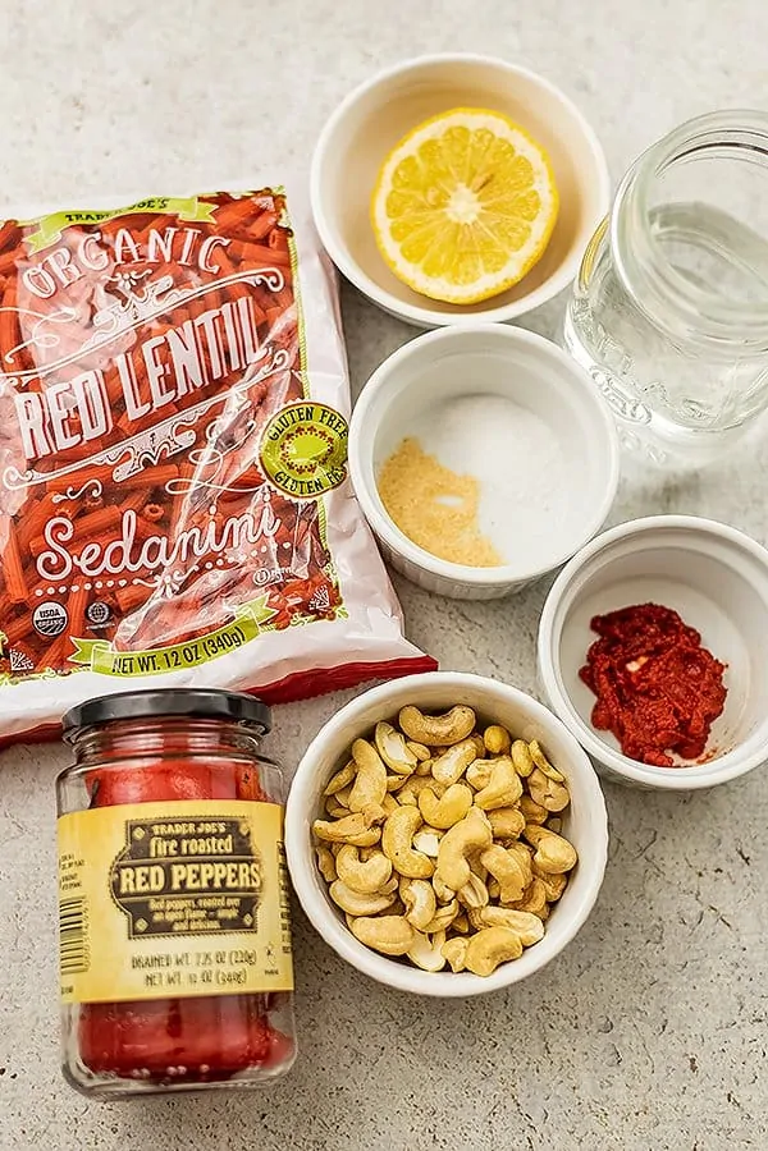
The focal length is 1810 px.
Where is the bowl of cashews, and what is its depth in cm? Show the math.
Position in the image: (447, 835)
Edge pixels: (347, 705), (544, 963)
Apparent size = √((544 - 347)² + (963 - 705)²) = 325 px
Physical size ≈ 10.4 cm
Distance from the camera = focal length · physical size / apparent size = 1810 · 10.4 / 325 = 57.9 cm
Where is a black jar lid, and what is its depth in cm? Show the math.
Position in the image: (169, 706)
Edge pixels: (64, 716), (266, 706)
Apparent size = √((266 - 64)² + (716 - 706)²) = 202 px
Physical size ≈ 6.2 cm
Distance from the camera = focal length · physical size / apparent size = 1810 · 6.2 / 202 = 55.6 cm
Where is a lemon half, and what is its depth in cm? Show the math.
Position in the image: (464, 205)
Edge pixels: (423, 294), (504, 118)
Apparent size = √((504 - 423)² + (294 - 118)²) = 194 px
Physical size ≈ 7.0 cm
Distance from the camera = focal length · physical size / apparent size = 1810 · 7.0 / 194 = 65.3 cm
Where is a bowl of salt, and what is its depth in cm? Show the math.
Position in the image: (483, 459)
Edge pixels: (480, 597), (485, 324)
Apparent size = √((485 - 480)² + (597 - 324)²) = 273 px
Physical size ≈ 9.6 cm
Distance from the camera = focal length · physical size / apparent size = 1810 · 9.6 / 273 = 63.6 cm
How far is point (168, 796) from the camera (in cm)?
54.7
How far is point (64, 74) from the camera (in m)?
0.682
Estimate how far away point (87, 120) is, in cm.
68.0
